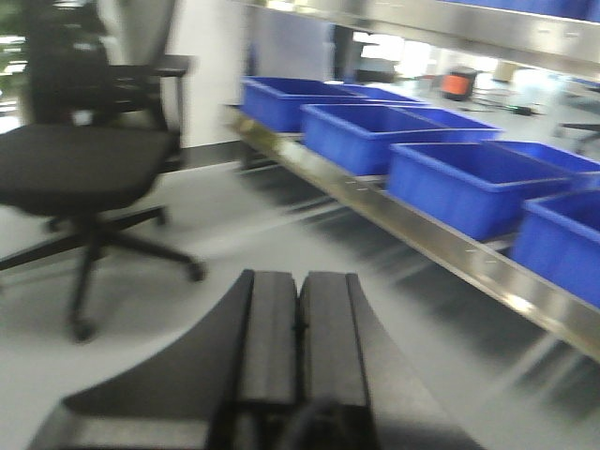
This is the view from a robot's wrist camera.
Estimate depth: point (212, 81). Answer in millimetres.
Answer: It's roughly 2197 millimetres from the lens.
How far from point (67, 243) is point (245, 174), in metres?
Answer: I get 1.005 metres.
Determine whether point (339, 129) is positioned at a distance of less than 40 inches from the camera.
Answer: no
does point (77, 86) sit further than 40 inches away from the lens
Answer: yes
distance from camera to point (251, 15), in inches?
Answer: Looks like 82.9 inches.
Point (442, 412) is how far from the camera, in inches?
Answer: The depth is 2.9 inches.
